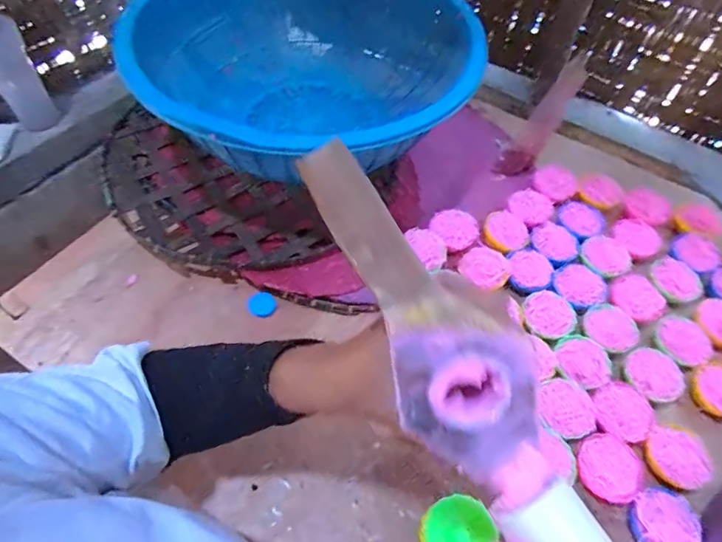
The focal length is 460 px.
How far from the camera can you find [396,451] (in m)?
0.47

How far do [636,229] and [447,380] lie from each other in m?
0.53

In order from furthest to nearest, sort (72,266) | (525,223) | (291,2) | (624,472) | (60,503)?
(291,2) → (525,223) → (72,266) → (624,472) → (60,503)

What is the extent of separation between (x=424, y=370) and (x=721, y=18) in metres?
0.81

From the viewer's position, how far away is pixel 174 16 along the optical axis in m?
0.61

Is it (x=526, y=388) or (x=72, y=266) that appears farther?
(x=72, y=266)

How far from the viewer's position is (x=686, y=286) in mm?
569

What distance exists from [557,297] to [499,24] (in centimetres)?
58.1

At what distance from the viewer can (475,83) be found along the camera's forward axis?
513 mm

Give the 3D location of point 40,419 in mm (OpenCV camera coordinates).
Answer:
(-181, 84, 259)

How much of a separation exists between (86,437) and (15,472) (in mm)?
54

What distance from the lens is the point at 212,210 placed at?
1.944ft

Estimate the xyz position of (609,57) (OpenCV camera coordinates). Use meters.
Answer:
(0.432, -0.370, 0.799)

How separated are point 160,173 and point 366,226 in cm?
49.7

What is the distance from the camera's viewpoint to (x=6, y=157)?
0.72 m

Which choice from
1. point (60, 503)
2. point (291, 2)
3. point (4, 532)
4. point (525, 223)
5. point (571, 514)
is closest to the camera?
point (571, 514)

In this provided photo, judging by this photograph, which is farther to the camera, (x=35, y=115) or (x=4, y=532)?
(x=35, y=115)

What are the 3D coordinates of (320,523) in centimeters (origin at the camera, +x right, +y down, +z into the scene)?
(-3.8, 23.7, 43.1)

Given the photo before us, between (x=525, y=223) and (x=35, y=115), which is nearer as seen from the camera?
(x=525, y=223)

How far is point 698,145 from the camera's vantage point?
80.1cm

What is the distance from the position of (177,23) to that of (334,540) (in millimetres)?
648

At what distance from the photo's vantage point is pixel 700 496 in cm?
47.8

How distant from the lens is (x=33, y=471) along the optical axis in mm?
238
